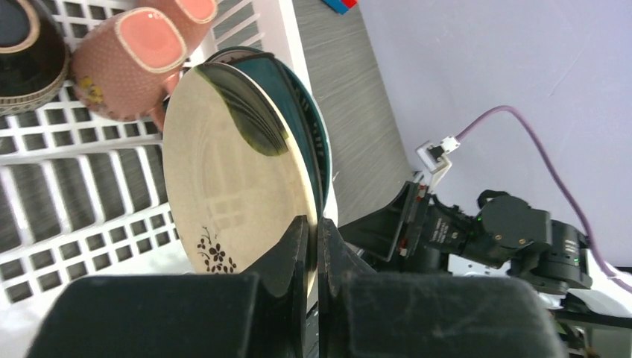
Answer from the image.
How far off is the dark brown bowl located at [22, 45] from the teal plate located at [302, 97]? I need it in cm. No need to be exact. 20 cm.
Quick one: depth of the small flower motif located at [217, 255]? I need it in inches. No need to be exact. 8 in.
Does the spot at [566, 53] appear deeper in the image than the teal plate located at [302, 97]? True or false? True.
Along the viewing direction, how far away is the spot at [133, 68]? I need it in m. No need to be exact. 0.25 m.
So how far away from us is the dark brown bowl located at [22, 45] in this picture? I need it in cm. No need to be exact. 23 cm.
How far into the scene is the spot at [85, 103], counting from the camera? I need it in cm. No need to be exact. 30 cm.
